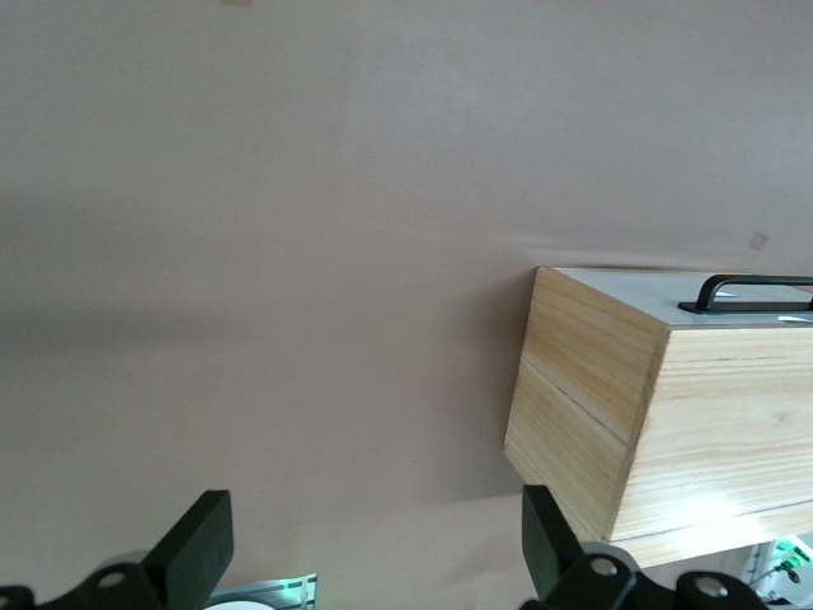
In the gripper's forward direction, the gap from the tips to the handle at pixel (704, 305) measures 286 mm.
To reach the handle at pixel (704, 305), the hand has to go right.
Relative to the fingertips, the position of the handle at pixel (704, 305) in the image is higher.
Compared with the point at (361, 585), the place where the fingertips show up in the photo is higher.
